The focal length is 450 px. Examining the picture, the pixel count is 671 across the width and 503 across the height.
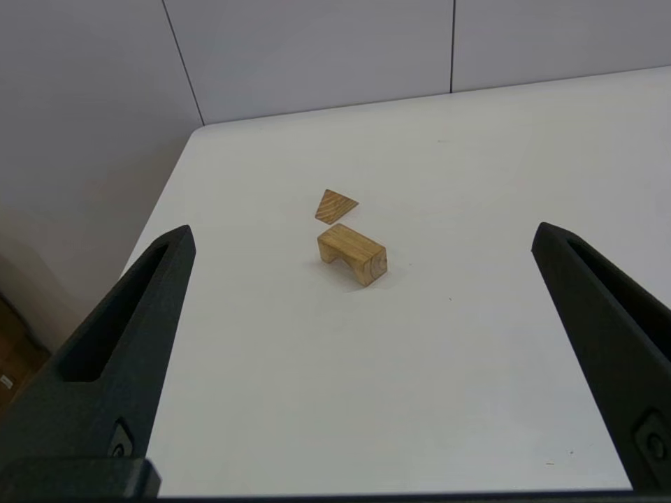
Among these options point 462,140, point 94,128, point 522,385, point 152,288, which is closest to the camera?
point 152,288

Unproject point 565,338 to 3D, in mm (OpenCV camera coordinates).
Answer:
(175, 66, 340)

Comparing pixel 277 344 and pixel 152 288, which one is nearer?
pixel 152 288

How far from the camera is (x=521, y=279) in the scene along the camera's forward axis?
390 millimetres

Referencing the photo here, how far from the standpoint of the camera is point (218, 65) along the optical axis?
2.197 ft

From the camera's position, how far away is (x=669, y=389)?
2.85 inches

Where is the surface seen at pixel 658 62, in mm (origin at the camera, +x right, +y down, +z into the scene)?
(494, -290, 686)

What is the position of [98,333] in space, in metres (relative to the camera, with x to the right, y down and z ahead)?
(-0.045, 0.016, 0.086)

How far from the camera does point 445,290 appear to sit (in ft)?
1.283

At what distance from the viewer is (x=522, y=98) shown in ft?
2.166

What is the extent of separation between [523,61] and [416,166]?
29.1 centimetres

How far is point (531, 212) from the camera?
1.501ft

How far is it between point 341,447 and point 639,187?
1.345 feet

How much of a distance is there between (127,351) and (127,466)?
25 mm

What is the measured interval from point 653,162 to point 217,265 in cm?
49.2

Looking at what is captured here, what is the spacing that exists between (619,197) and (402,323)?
0.279 metres

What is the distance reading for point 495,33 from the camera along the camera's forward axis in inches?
25.70

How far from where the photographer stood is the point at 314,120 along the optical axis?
687 millimetres

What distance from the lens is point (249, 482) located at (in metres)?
0.285

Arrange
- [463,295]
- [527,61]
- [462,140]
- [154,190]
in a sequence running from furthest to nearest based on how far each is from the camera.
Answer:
1. [154,190]
2. [527,61]
3. [462,140]
4. [463,295]

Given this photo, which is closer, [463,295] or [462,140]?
[463,295]

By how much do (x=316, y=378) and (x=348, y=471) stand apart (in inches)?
2.90
